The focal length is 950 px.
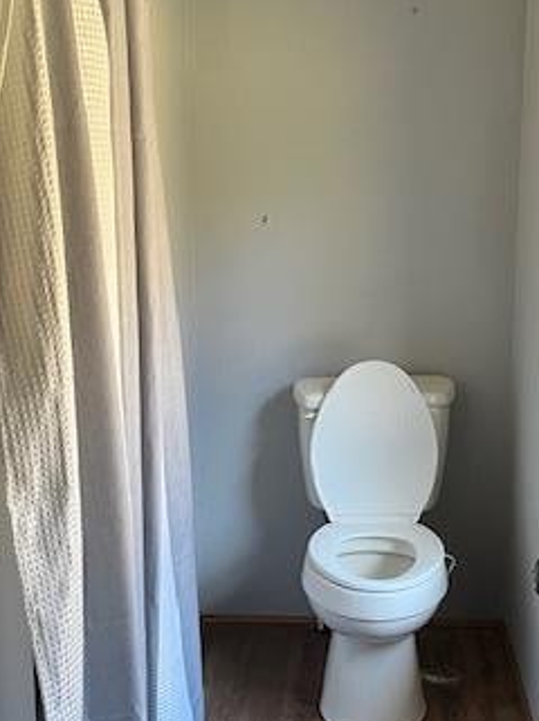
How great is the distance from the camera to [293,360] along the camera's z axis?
9.22 feet

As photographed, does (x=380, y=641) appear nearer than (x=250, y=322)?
Yes

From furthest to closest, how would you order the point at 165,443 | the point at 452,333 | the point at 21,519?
the point at 452,333, the point at 165,443, the point at 21,519

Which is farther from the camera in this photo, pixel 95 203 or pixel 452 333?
pixel 452 333

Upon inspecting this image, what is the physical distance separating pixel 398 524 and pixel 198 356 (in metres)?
0.77

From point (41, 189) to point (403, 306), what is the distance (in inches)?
64.4

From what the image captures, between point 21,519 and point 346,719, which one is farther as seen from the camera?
point 346,719

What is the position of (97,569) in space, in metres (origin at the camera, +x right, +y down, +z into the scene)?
(-0.27, 0.33, 1.53)

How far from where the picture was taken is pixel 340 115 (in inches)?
105

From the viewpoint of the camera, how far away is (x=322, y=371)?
2.81 m

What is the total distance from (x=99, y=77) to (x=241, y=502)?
1683 mm

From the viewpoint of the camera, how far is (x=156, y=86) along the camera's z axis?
7.46 ft

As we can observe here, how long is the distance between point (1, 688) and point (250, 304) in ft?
5.19

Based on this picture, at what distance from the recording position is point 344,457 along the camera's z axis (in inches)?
103

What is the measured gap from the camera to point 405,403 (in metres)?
2.60

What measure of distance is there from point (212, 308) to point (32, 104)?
1566mm

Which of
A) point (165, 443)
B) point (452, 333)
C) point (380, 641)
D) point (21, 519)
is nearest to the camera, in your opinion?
point (21, 519)

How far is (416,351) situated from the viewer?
276 cm

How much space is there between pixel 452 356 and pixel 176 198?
91 centimetres

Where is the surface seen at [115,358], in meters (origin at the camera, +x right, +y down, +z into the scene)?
(-0.24, 0.00, 1.51)

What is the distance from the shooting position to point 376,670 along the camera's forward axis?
7.81ft

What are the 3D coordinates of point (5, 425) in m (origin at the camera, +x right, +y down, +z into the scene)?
(-0.34, 0.08, 1.28)

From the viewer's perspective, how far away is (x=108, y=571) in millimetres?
1532
